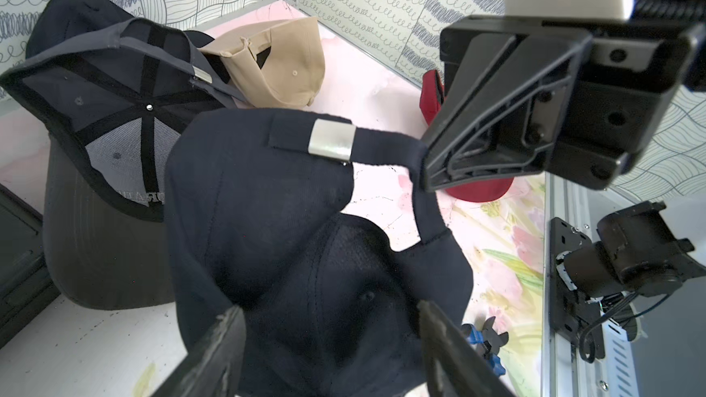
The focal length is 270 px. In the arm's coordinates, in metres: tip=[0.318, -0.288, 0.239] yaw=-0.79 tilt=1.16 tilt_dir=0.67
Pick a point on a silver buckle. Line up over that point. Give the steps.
Silver buckle: pixel (332, 139)
Spot straight below the gripper: (274, 372)
Gap right in the image ~ -0.007 m (measured in the arm's xy plane; from this camera angle, the point appears right of the landing spot)
Gap up in the image ~ 0.057 m
Image right, in the arm's axes = (cos(yaw), sin(yaw)) = (cos(-0.79), sin(-0.79)) = (0.704, -0.710)
Image up, in the arm's axes = (-sin(yaw), cos(yaw)) = (0.710, 0.704)
Move = gap right * image right + gap up * image up = -0.007 * (0.704, -0.710) + 0.057 * (0.710, 0.704) = (0.036, 0.045) m
Goal = tip + move = (0.318, -0.288) + (0.036, 0.045) = (0.354, -0.243) m
Length of the move = sqrt(0.036**2 + 0.045**2) = 0.058 m
Lined up already (within 0.02 m)? 0.058 >= 0.02, so no
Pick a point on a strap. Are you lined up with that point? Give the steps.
Strap: pixel (386, 141)
Spot straight below the gripper: (274, 372)
Gap right in the image ~ 0.016 m
Gap up in the image ~ 0.059 m
Image right, in the arm's axes = (cos(yaw), sin(yaw)) = (cos(-0.79), sin(-0.79)) = (0.704, -0.710)
Image up, in the arm's axes = (-sin(yaw), cos(yaw)) = (0.710, 0.704)
Move = gap right * image right + gap up * image up = 0.016 * (0.704, -0.710) + 0.059 * (0.710, 0.704) = (0.053, 0.030) m
Goal = tip + move = (0.318, -0.288) + (0.053, 0.030) = (0.371, -0.258) m
Length of the move = sqrt(0.053**2 + 0.030**2) = 0.061 m
Lined up (within 0.02 m)? 0.061 >= 0.02, so no
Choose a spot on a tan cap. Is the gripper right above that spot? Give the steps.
Tan cap: pixel (284, 63)
Spot straight below the gripper: (274, 372)
Gap right in the image ~ -0.040 m (measured in the arm's xy plane; from this camera angle, the point appears right of the landing spot)
Gap up in the image ~ 0.406 m
Image right, in the arm's axes = (cos(yaw), sin(yaw)) = (cos(-0.79), sin(-0.79)) = (0.704, -0.710)
Image up, in the arm's axes = (-sin(yaw), cos(yaw)) = (0.710, 0.704)
Move = gap right * image right + gap up * image up = -0.040 * (0.704, -0.710) + 0.406 * (0.710, 0.704) = (0.260, 0.314) m
Goal = tip + move = (0.318, -0.288) + (0.260, 0.314) = (0.578, 0.026) m
Length of the move = sqrt(0.260**2 + 0.314**2) = 0.408 m
Lined up (within 0.02 m)? 0.408 >= 0.02, so no
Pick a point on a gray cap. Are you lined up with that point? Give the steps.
Gray cap: pixel (116, 110)
Spot straight below the gripper: (274, 372)
Gap right in the image ~ -0.224 m
Gap up in the image ~ 0.233 m
Image right, in the arm's axes = (cos(yaw), sin(yaw)) = (cos(-0.79), sin(-0.79)) = (0.704, -0.710)
Image up, in the arm's axes = (-sin(yaw), cos(yaw)) = (0.710, 0.704)
Move = gap right * image right + gap up * image up = -0.224 * (0.704, -0.710) + 0.233 * (0.710, 0.704) = (0.008, 0.323) m
Goal = tip + move = (0.318, -0.288) + (0.008, 0.323) = (0.326, 0.035) m
Length of the move = sqrt(0.008**2 + 0.323**2) = 0.323 m
Lined up (within 0.02 m)? 0.323 >= 0.02, so no
